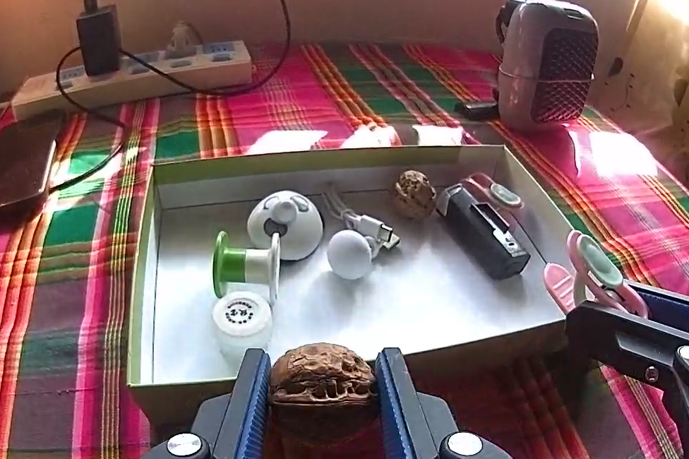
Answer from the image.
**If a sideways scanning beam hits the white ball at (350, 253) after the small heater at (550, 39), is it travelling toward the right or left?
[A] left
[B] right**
[A] left

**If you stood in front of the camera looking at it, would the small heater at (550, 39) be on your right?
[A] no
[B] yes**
[A] no

